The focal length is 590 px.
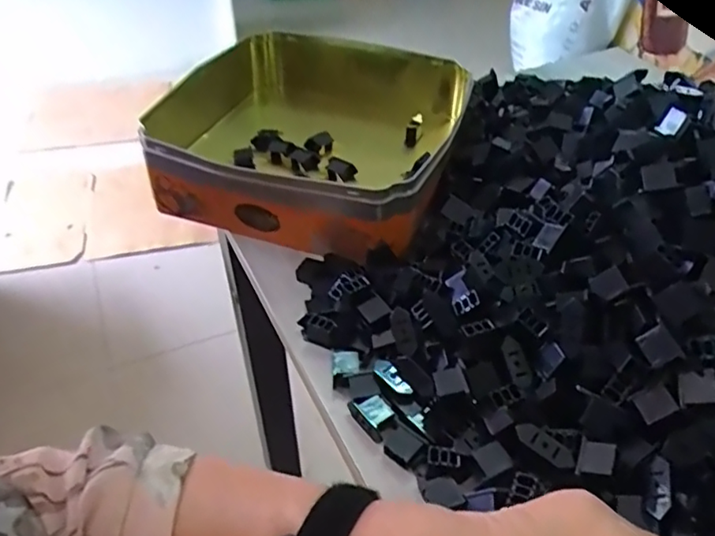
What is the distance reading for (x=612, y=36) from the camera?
1.779 meters

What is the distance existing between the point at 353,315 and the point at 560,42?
167.9 cm

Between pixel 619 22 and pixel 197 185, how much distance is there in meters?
1.711

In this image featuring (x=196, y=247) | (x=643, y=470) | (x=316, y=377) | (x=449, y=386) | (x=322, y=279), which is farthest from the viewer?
(x=196, y=247)

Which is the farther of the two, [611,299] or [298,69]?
[298,69]

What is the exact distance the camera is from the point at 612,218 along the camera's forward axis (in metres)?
0.348

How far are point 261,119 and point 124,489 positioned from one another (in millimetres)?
426

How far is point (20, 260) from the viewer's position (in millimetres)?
1643

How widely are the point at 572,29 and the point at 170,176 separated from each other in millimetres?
1644

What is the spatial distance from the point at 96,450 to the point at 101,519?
0.039 m

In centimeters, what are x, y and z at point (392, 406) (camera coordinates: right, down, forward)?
(2.2, 8.6, 36.6)

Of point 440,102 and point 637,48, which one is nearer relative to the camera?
point 440,102

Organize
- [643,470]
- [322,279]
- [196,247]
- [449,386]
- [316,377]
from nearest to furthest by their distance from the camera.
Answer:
[643,470] → [449,386] → [316,377] → [322,279] → [196,247]

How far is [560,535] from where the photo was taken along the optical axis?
0.778 ft

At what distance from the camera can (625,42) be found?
5.887ft

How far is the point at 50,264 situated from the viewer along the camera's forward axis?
1.674 m

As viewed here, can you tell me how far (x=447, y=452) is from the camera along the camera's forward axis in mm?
333

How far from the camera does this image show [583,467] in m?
0.306

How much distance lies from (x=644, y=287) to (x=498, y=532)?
0.161 metres

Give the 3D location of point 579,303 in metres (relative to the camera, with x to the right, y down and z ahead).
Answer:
(0.125, 0.020, 0.331)

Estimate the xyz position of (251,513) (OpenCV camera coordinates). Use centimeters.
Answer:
(-4.6, 10.5, 25.2)

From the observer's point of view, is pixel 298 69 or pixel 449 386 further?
pixel 298 69

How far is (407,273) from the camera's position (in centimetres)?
39.7
